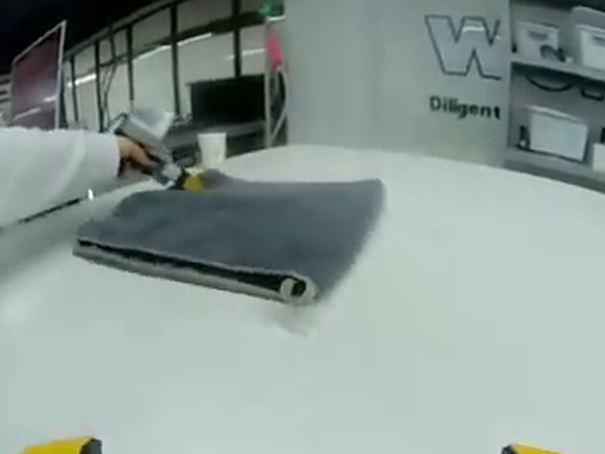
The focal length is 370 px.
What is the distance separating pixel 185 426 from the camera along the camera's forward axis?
177 millimetres

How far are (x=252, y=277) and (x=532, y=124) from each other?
222.6cm

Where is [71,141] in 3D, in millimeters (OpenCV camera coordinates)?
(-294, -120, 406)

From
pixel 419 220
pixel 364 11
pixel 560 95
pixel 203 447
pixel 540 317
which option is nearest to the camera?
pixel 203 447

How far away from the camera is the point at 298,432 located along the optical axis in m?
0.176

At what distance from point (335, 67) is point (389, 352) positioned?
2793 mm

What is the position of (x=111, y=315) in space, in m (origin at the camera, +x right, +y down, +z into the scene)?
(-0.164, 0.072, 0.283)

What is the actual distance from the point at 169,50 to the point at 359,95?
2.807 m

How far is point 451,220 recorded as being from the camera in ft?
1.662

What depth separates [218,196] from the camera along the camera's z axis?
0.558 meters

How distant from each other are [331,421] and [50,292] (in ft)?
1.034

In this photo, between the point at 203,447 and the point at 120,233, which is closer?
the point at 203,447

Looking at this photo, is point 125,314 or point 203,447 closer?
point 203,447

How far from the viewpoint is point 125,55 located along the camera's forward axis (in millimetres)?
4498

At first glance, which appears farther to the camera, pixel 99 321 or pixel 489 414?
pixel 99 321

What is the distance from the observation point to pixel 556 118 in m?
1.793

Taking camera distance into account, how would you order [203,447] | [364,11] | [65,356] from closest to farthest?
[203,447] → [65,356] → [364,11]

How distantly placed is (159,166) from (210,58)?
3.906 metres

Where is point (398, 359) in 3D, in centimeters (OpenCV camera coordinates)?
(6.5, 8.7, 23.1)

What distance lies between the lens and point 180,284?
1.101 feet

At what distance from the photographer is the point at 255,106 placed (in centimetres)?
303.0

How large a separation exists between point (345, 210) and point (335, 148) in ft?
2.473

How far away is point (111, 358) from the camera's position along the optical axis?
0.754ft
